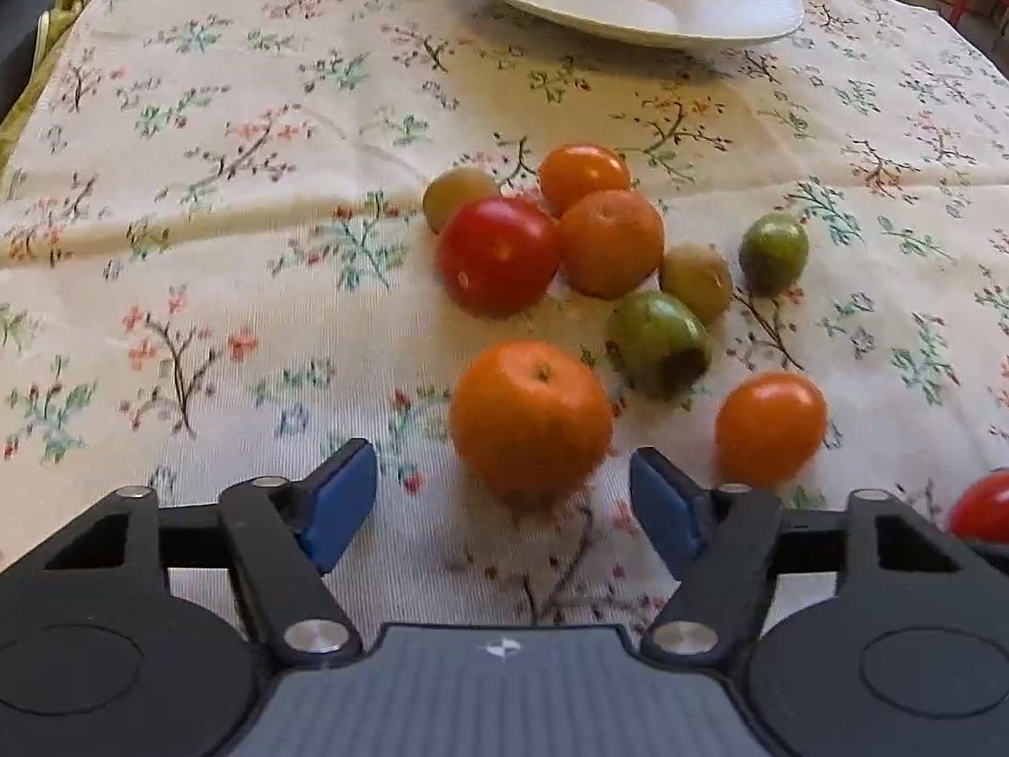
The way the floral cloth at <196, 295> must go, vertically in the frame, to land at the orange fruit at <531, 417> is down.
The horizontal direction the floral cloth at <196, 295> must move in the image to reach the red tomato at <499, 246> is right.
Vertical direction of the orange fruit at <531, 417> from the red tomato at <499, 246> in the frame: down
